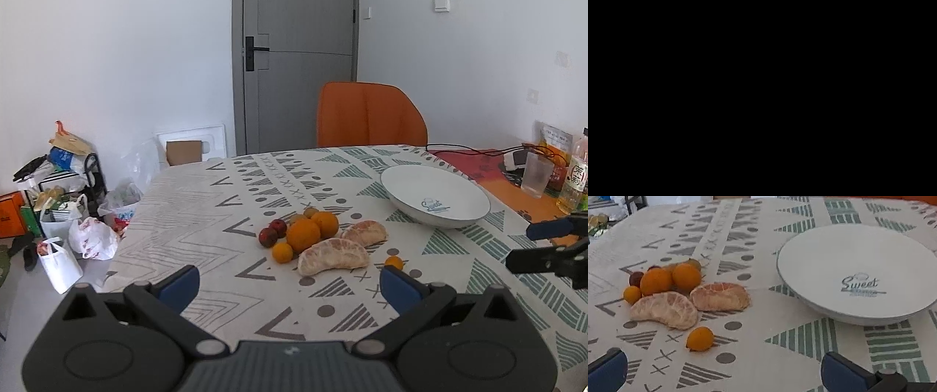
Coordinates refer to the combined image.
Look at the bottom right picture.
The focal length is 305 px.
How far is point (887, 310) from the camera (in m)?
0.294
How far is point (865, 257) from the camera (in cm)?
37.8
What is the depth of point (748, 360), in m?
0.283
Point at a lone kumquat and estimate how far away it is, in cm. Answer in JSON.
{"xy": [700, 338], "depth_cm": 29.6}
